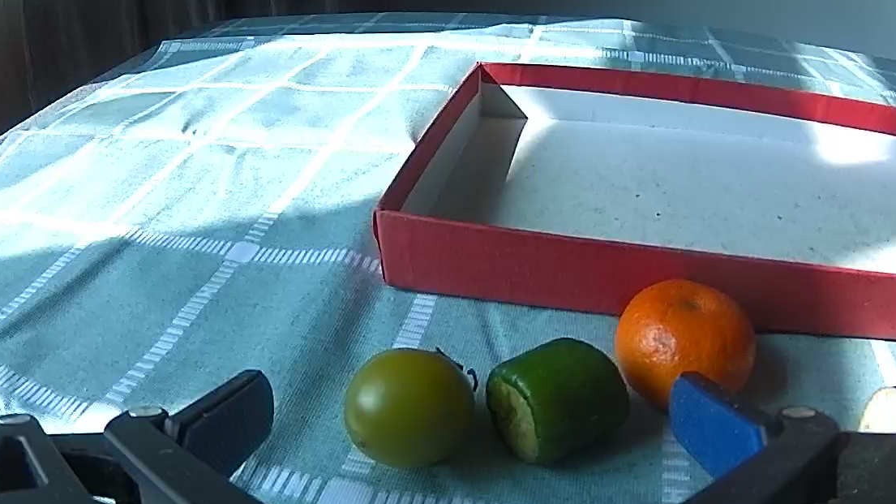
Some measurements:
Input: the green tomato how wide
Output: About 35 millimetres.
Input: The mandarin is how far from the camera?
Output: About 167 millimetres.
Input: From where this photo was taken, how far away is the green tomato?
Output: About 149 millimetres.
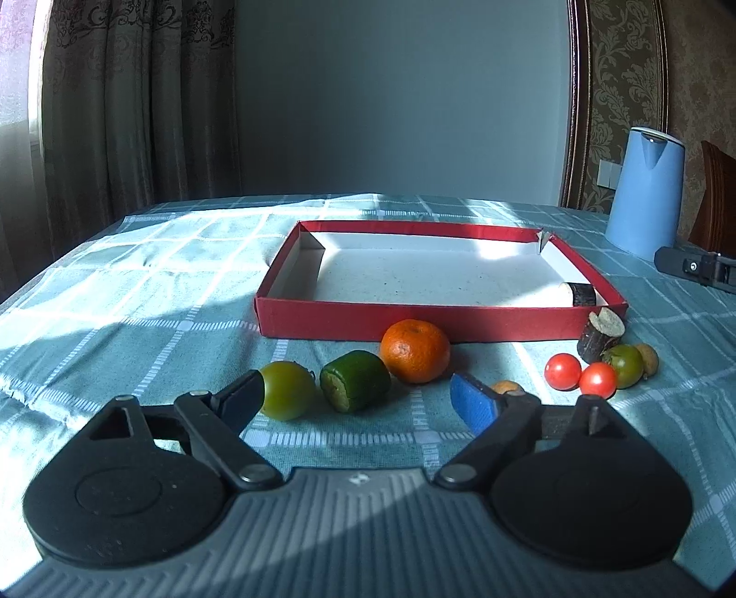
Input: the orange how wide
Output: About 45 millimetres.
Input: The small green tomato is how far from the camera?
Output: About 182 millimetres.
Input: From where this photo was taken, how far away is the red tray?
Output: About 343 millimetres.
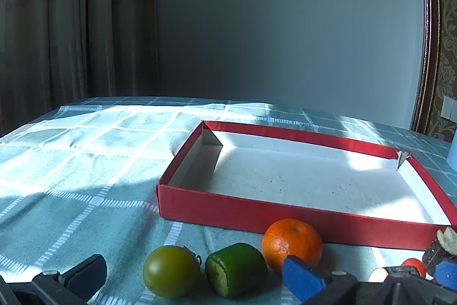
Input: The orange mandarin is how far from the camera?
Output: About 168 millimetres.
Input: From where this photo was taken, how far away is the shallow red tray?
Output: About 197 millimetres.
